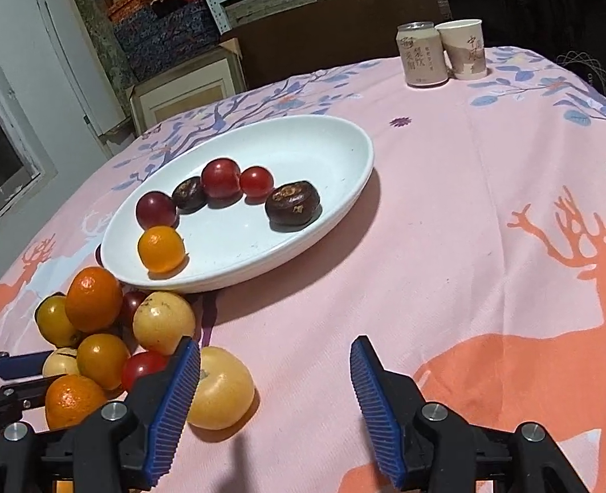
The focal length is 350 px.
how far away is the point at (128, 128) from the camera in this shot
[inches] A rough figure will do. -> 63 in
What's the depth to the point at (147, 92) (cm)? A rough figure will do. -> 146 cm
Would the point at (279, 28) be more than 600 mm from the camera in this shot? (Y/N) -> Y
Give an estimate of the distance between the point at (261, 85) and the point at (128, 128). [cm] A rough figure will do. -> 77 cm
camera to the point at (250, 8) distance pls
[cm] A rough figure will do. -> 122 cm
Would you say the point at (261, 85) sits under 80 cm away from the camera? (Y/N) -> N
